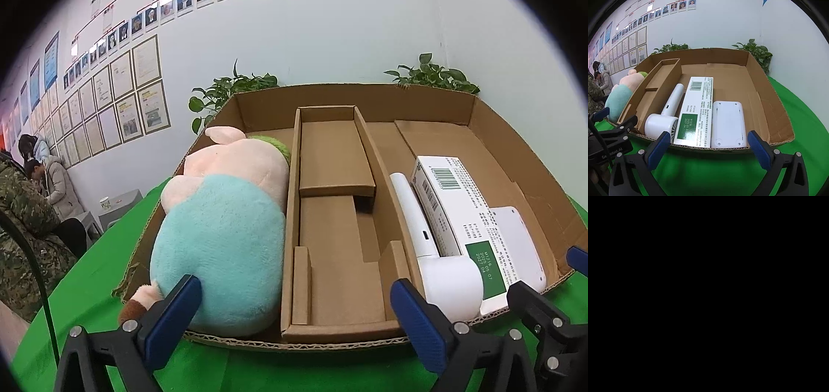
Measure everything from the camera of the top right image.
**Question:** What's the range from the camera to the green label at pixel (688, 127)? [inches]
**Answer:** 6.0 in

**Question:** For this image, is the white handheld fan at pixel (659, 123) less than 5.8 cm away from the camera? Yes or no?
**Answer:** No

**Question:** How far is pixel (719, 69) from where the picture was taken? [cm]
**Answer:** 33.1 cm

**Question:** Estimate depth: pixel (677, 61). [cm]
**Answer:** 26.6 cm

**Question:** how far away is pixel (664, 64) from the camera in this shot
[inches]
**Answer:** 11.3 in

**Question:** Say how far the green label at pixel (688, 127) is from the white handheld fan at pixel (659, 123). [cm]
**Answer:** 5.1 cm

